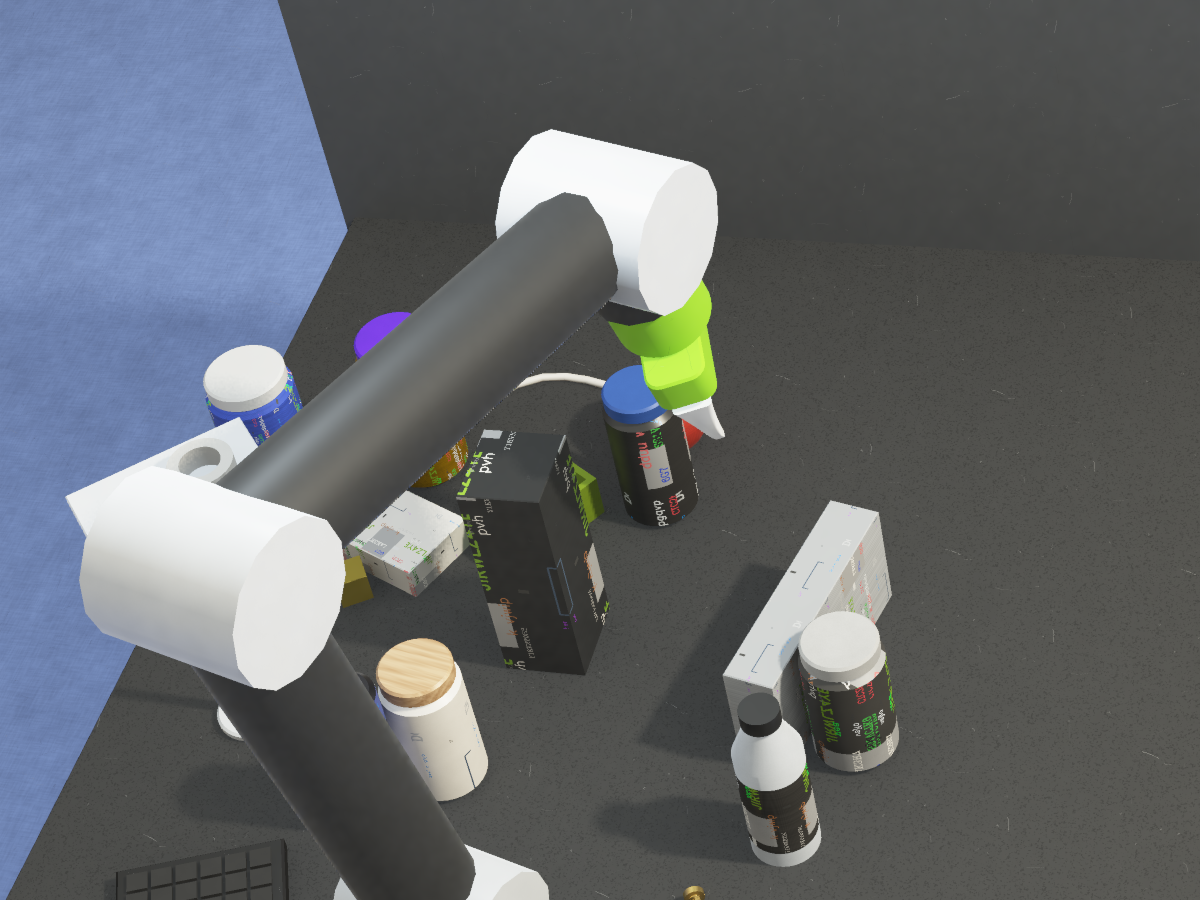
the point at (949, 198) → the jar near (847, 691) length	0.6 m.
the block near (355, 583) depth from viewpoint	2.4 m.
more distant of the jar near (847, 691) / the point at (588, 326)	The point at (588, 326).
